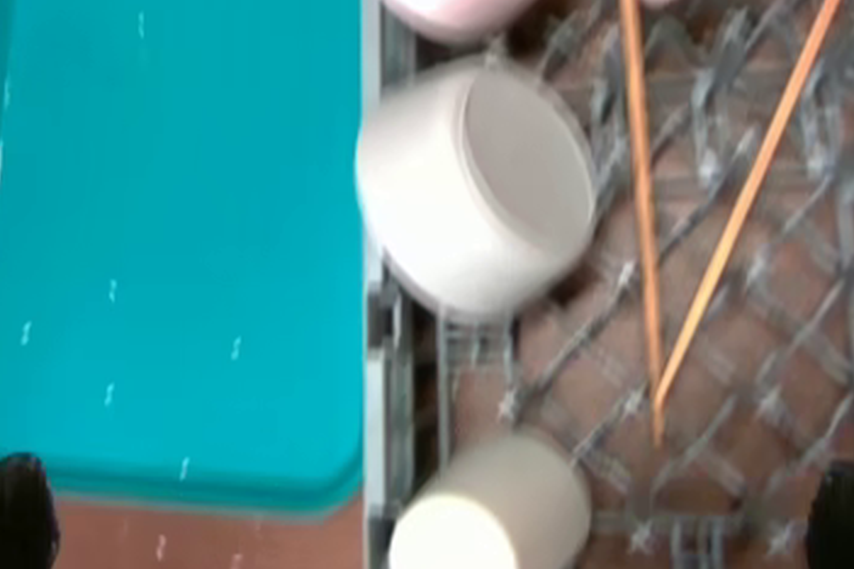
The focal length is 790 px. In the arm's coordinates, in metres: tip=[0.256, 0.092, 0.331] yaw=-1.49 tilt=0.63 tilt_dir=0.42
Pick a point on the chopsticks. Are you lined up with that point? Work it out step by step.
Chopsticks: pixel (641, 166)
Spot straight below the gripper: (583, 377)
Gap right in the picture ~ 0.033 m
Gap up in the picture ~ 0.108 m
Picture right, in the arm's axes = (cos(yaw), sin(yaw)) = (cos(-1.49), sin(-1.49)) = (0.081, -0.997)
Picture up, in the arm's axes = (-sin(yaw), cos(yaw)) = (0.997, 0.081)
Move = gap right * picture right + gap up * picture up = 0.033 * (0.081, -0.997) + 0.108 * (0.997, 0.081) = (0.110, -0.024) m
New position = tip + move = (0.256, 0.092) + (0.110, -0.024) = (0.366, 0.068) m
Length of the move = sqrt(0.110**2 + (-0.024)**2) = 0.113 m
Lined up (within 0.02 m)? 0.113 >= 0.02, so no
